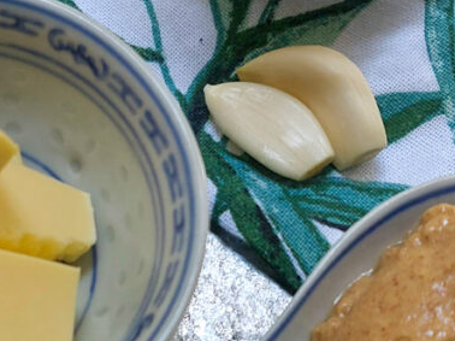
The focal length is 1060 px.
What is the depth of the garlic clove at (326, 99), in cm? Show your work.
Opposite edges: (272, 50), (381, 150)
Actual size: about 3.0 cm
Size in the image = sqrt((381 - 272)^2 + (150 - 50)^2) = 148 px
Depth = focal length * actual size / size in the image = 1060 * 3.0 / 148 = 21.5 cm
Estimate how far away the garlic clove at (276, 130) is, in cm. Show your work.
Opposite edges: (206, 85), (324, 168)
Actual size: about 2.9 cm
Size in the image = sqrt((324 - 206)^2 + (168 - 85)^2) = 144 px
Depth = focal length * actual size / size in the image = 1060 * 2.9 / 144 = 21.3 cm
